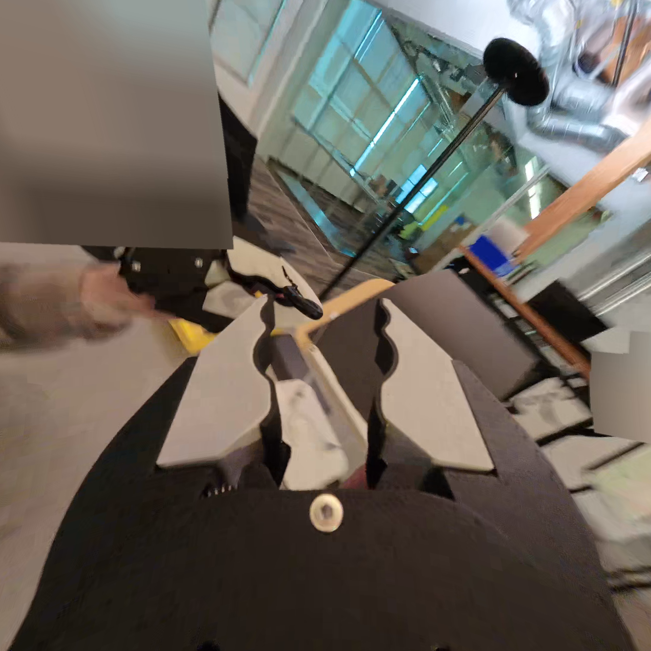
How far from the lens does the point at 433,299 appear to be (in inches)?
23.13

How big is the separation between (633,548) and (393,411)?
6340 millimetres

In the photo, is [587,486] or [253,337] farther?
[587,486]

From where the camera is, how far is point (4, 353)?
340 millimetres

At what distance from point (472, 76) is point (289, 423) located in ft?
17.381

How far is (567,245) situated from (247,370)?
4569 millimetres

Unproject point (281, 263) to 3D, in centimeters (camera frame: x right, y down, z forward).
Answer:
(-3.6, -5.1, 22.8)

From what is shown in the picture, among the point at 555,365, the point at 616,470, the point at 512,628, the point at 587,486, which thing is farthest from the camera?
the point at 555,365

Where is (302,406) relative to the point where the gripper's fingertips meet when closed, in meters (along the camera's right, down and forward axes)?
(-0.052, 0.200, 0.472)

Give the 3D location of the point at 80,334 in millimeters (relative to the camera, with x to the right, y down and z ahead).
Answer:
(-241, 9, 269)

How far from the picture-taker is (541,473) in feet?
0.197

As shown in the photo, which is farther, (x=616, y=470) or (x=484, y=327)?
(x=616, y=470)

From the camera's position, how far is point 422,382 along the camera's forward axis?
0.082 m

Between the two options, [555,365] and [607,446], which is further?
[607,446]

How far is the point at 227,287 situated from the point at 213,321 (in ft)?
0.093

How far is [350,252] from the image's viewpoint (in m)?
4.373

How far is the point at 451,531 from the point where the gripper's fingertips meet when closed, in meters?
0.119

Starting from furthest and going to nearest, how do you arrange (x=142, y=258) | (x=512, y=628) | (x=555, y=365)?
(x=555, y=365)
(x=142, y=258)
(x=512, y=628)

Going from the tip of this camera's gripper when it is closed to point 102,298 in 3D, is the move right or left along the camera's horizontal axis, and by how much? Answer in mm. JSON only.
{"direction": "left", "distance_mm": 195}

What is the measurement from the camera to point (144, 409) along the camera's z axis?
0.240 ft

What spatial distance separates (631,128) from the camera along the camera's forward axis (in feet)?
6.629

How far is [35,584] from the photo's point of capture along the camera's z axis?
0.263 metres

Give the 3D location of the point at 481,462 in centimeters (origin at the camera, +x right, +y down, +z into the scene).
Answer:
(3.6, 3.1, 6.2)

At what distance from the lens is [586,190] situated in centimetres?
201.6

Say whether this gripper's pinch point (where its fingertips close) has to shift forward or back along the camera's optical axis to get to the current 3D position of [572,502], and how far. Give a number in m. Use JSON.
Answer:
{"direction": "back", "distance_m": 0.097}

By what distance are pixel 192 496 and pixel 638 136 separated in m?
3.104

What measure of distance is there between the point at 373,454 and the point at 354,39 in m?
6.257
